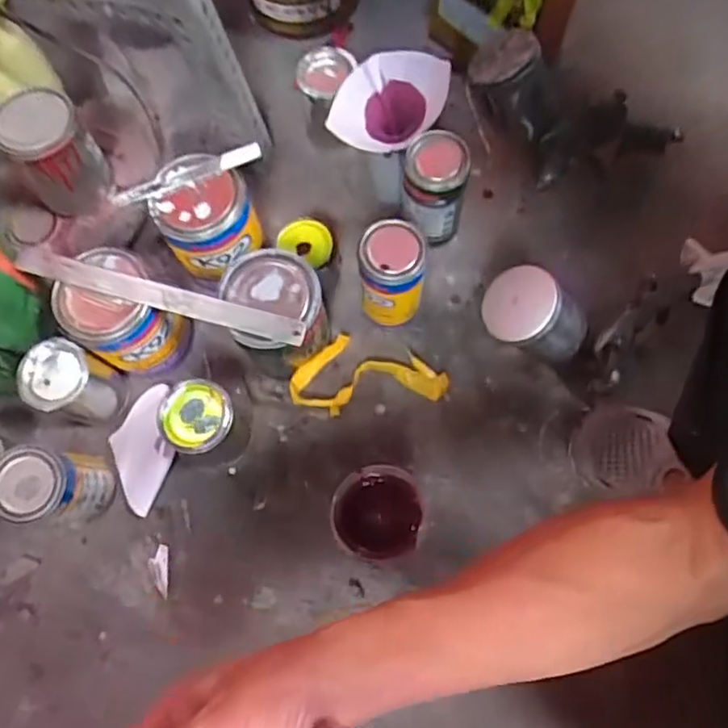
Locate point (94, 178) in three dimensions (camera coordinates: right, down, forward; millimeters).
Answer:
(-326, -224, 754)

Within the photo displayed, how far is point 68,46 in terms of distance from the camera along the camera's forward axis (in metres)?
0.75

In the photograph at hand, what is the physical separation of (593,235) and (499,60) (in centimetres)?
24.9

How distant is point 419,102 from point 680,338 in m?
0.37

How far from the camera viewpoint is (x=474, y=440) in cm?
69.6

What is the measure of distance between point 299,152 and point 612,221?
393 mm

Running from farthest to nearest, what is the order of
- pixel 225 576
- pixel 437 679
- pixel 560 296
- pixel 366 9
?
pixel 366 9 > pixel 225 576 > pixel 560 296 > pixel 437 679

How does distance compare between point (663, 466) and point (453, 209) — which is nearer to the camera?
point (663, 466)

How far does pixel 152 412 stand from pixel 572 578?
49.7cm

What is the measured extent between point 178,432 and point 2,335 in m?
0.20

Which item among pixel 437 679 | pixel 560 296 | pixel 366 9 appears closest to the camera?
pixel 437 679

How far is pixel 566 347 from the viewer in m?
0.63

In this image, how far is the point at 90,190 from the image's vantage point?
75.5 centimetres

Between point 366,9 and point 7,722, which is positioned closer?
point 7,722

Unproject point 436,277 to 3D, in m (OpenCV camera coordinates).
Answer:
(0.087, -0.104, 0.748)

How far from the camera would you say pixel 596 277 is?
0.77 m

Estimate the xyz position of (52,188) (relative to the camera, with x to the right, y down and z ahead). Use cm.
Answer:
(-36.2, -20.4, 72.3)

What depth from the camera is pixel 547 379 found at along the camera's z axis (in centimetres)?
70.1

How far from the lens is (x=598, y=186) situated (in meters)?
0.74

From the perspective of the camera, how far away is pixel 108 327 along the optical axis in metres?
0.61

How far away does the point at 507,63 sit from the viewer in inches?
24.91

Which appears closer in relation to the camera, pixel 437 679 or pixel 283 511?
pixel 437 679

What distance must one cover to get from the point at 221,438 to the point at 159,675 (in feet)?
0.81
